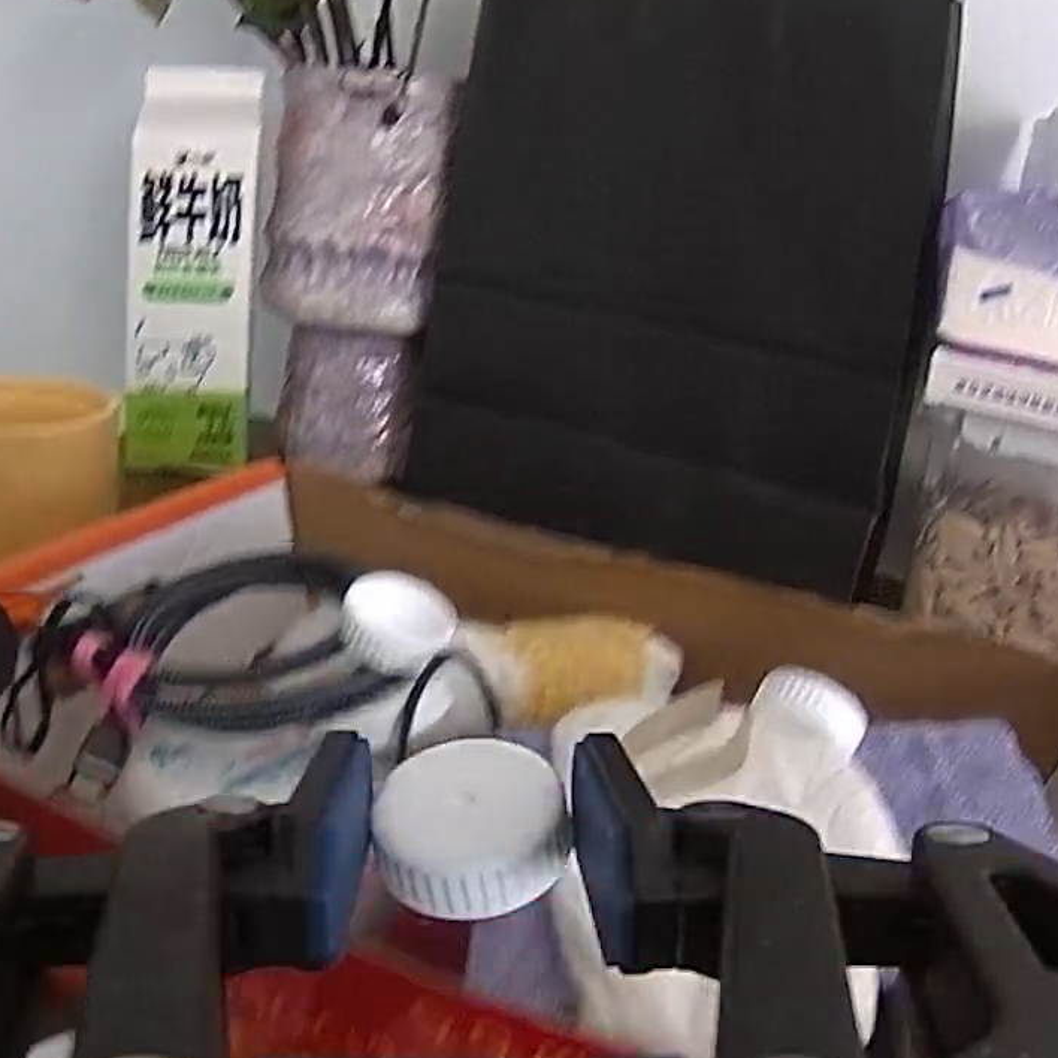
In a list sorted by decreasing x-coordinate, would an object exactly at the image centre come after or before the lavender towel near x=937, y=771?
After.

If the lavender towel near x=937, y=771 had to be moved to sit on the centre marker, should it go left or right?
Left.

